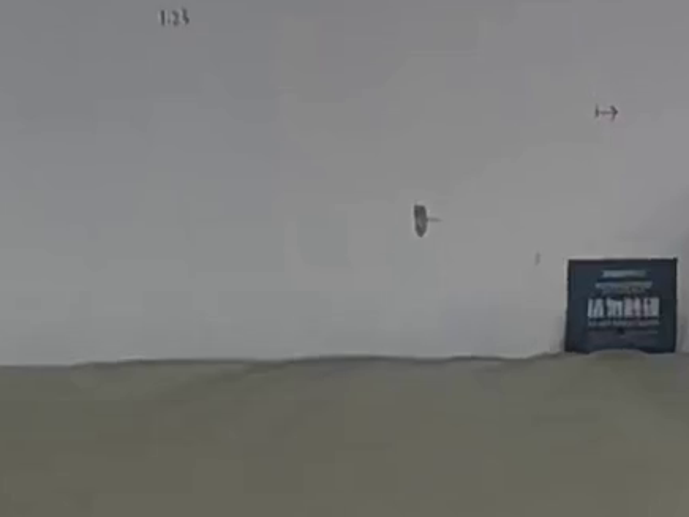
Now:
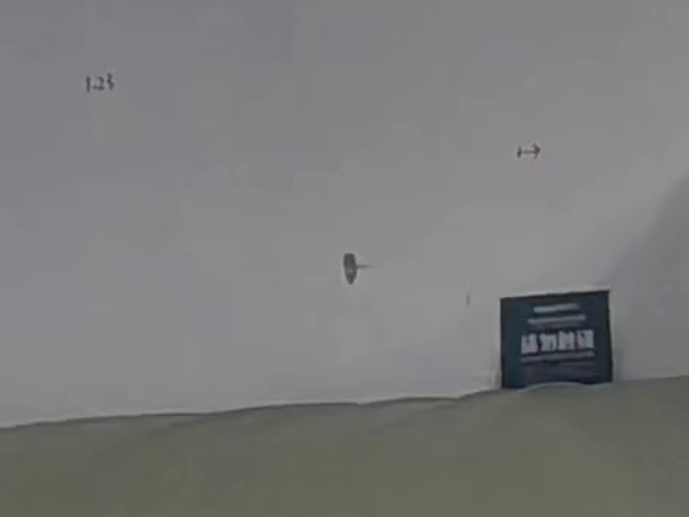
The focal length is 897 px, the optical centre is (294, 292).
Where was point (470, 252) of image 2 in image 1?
[539, 211]
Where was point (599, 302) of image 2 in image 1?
[667, 270]
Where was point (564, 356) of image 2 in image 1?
[630, 323]
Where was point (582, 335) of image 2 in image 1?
[648, 303]
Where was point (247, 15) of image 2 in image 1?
out of view
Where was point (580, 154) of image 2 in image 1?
[656, 119]
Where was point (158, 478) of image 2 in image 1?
[219, 423]
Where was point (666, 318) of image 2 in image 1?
out of view
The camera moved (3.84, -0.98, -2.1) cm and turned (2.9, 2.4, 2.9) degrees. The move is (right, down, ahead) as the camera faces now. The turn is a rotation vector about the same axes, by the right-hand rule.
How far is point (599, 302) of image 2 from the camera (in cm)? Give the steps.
In image 1: (667, 270)
Lens distortion: too large to triangulate
Estimated depth ≈ 131.3 cm
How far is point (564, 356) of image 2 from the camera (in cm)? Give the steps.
In image 1: (630, 323)
Lens distortion: too large to triangulate
Estimated depth ≈ 132.1 cm
